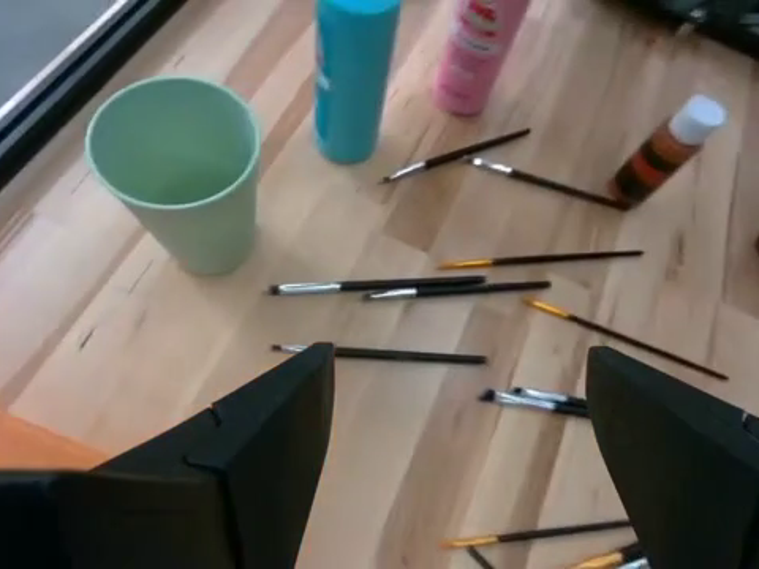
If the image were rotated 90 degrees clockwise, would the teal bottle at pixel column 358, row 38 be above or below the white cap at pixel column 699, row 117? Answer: Above
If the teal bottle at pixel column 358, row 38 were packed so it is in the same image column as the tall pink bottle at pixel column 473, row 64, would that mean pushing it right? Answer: Yes
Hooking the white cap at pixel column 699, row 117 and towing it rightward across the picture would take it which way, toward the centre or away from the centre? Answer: Away from the centre
